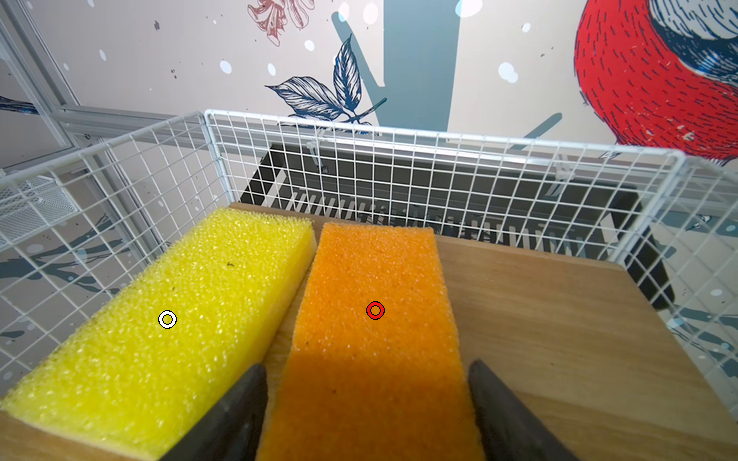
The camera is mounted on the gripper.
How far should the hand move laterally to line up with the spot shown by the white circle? Left: 8.2cm
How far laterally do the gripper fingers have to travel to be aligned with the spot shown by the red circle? Right: 0.5cm
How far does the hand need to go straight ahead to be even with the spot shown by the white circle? 2.0cm
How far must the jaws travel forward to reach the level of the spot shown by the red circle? 2.6cm
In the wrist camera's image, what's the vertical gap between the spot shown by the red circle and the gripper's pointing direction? Up: 0.4cm
